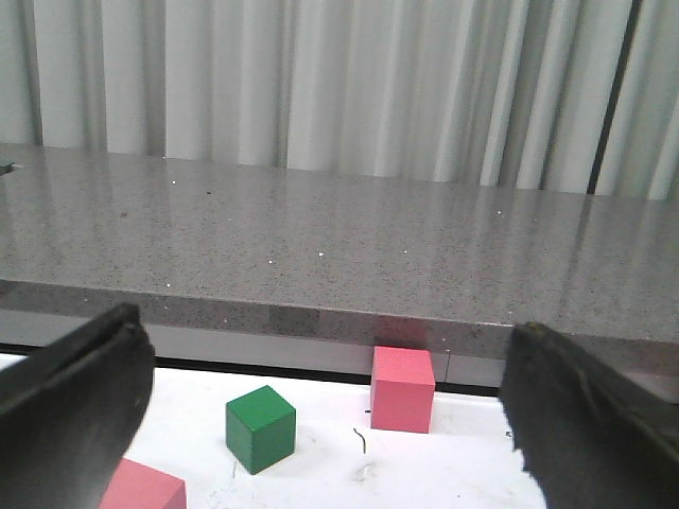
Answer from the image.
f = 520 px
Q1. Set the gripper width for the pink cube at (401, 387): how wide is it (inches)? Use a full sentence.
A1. A gripper closing on the pink cube at (401, 387) needs an opening of about 2.4 inches.

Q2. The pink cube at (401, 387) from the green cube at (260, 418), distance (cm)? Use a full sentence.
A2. distance from the pink cube at (401, 387) to the green cube at (260, 418) is roughly 14.2 centimeters

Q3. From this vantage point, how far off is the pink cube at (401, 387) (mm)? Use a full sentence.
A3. The pink cube at (401, 387) sits 518 millimeters from the camera.

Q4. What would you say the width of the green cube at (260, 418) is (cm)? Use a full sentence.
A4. The real-world width of the green cube at (260, 418) is close to 7.5 centimeters.

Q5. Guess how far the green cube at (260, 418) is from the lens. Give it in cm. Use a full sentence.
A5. The green cube at (260, 418) sits 47.0 centimeters from the camera.

